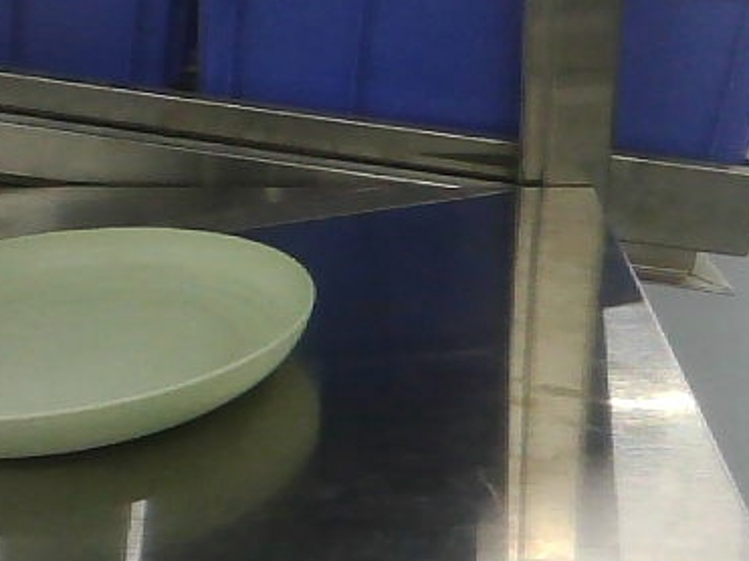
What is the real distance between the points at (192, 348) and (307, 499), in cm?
14.0
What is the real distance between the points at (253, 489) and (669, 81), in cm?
54.8
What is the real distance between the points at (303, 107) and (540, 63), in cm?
20.3
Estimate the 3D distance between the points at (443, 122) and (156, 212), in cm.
23.9
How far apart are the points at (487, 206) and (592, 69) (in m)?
0.15
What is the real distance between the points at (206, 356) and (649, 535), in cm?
21.8
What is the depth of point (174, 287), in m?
0.53
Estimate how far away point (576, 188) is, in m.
0.73
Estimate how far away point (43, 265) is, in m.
0.54
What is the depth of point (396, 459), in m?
0.38
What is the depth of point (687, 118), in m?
0.80
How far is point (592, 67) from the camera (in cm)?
70.2
